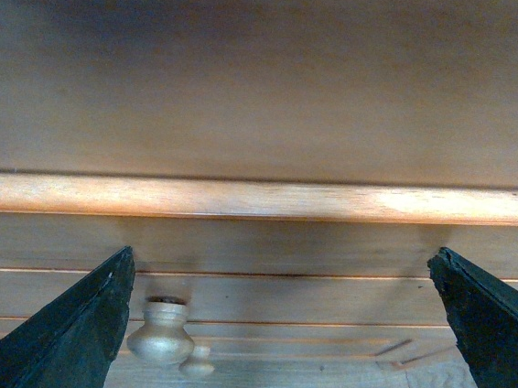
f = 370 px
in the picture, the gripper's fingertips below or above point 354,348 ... Above.
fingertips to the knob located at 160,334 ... 5.1 centimetres.
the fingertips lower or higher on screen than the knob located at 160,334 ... Higher.
